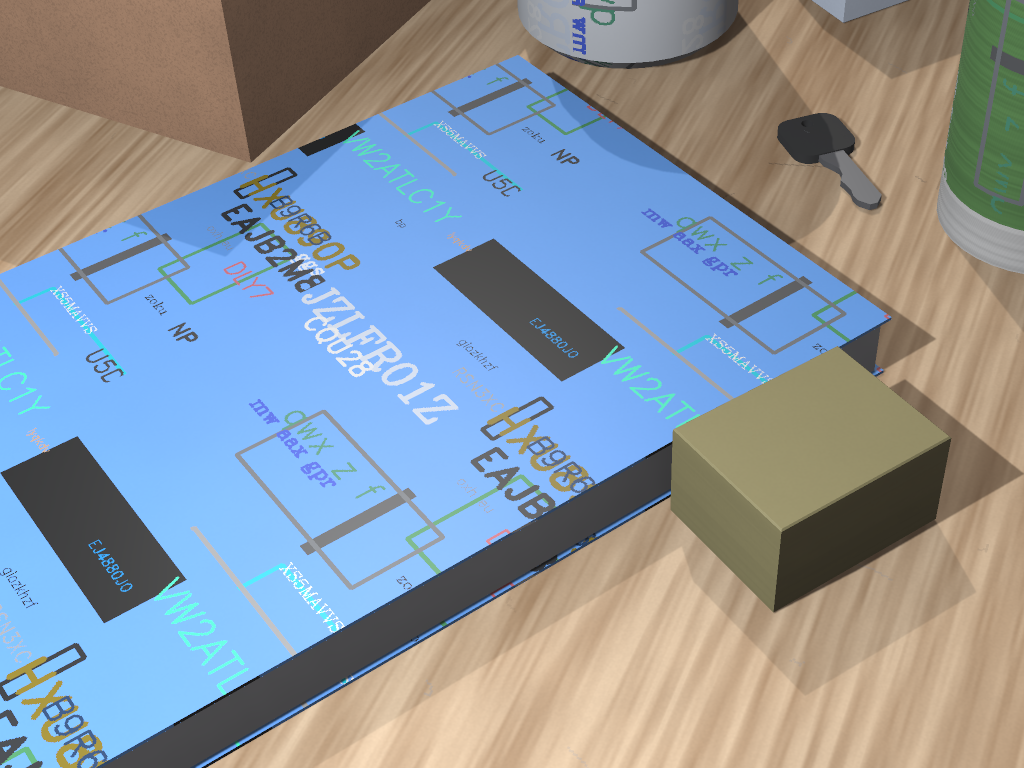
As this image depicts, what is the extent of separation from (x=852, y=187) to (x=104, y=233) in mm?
223

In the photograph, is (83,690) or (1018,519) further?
(1018,519)

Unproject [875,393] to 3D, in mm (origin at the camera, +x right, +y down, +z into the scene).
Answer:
(88, 2, 396)

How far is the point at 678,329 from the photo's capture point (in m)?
0.431

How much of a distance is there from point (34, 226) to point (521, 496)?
0.207 m

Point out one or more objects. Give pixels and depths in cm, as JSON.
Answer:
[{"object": "key", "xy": [829, 151], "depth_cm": 51.4}]

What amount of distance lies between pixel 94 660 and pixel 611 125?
233mm

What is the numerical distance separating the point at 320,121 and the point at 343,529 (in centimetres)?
20.3

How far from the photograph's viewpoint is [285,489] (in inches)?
15.52

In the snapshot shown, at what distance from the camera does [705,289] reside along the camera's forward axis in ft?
1.450

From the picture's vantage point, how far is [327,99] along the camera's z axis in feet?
1.820

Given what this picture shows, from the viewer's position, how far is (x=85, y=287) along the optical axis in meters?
0.454

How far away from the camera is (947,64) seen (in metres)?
0.554

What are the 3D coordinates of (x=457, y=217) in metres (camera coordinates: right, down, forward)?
(-0.016, -0.048, 0.470)

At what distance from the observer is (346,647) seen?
1.213 feet

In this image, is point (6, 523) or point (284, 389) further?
point (284, 389)

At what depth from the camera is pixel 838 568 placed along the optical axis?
390mm
